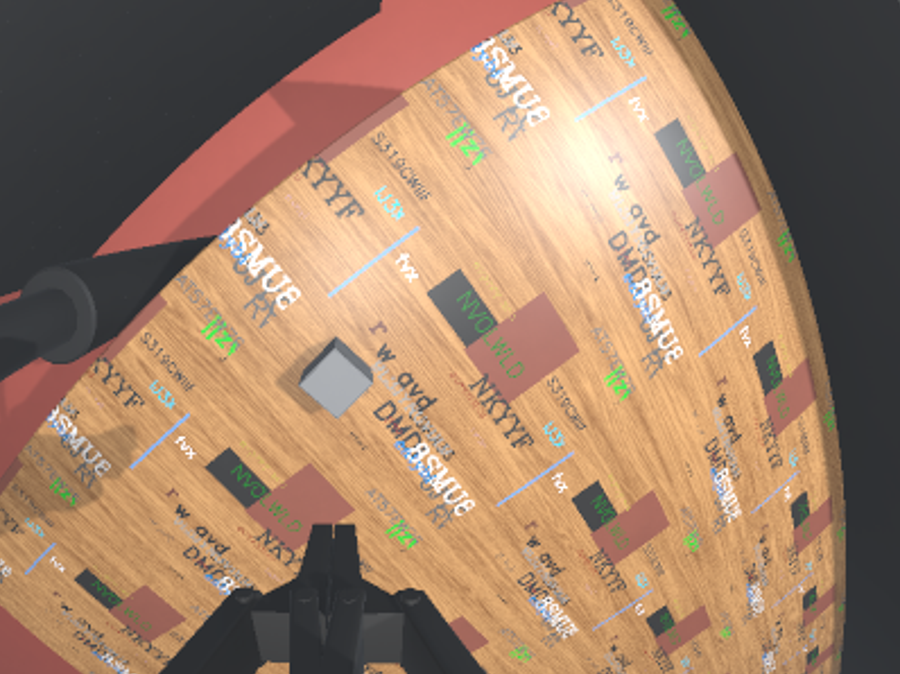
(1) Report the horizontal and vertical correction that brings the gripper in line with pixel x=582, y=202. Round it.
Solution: Right: 8 in / up: 5 in.
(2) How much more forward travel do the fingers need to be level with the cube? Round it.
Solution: 10 in.
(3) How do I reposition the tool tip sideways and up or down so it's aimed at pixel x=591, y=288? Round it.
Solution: Right: 8 in / up: 2 in.
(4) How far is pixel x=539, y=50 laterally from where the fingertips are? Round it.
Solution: Right: 6 in.
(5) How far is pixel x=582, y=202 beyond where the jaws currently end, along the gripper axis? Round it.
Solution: 11 in.
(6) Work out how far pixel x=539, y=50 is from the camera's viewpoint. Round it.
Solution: 13 in.
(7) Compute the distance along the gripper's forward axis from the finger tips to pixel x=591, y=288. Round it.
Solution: 11 in.
